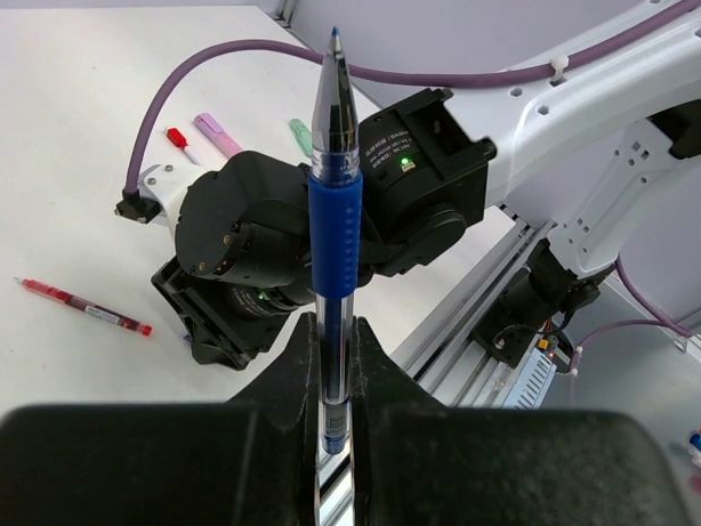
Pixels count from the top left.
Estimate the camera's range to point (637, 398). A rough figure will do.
63cm
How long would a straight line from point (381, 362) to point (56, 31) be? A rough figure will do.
75cm
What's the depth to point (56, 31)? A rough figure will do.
62cm
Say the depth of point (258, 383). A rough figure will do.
9cm
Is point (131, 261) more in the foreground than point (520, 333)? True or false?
true
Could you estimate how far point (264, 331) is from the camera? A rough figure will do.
35cm
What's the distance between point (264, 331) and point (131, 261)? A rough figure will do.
19cm
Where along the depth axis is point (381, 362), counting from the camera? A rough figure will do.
10cm
